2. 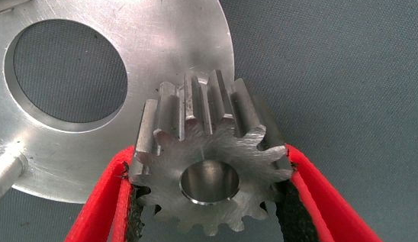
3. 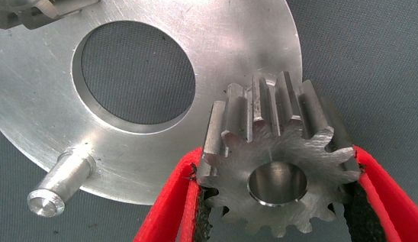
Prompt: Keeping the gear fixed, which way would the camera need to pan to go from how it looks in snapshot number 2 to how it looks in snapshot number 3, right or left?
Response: left

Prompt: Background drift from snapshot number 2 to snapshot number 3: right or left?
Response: right

